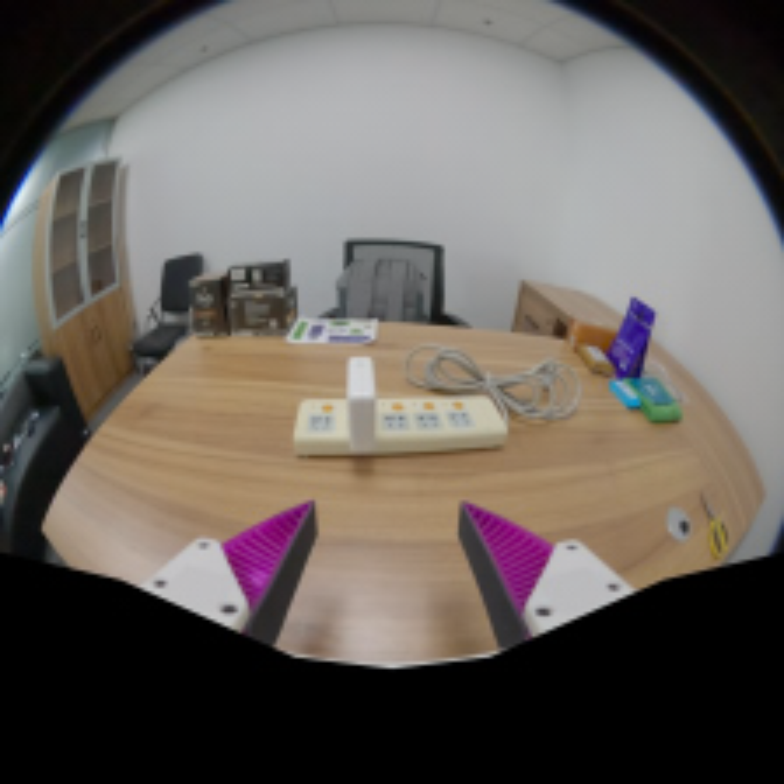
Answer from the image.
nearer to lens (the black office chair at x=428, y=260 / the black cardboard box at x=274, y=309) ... black cardboard box
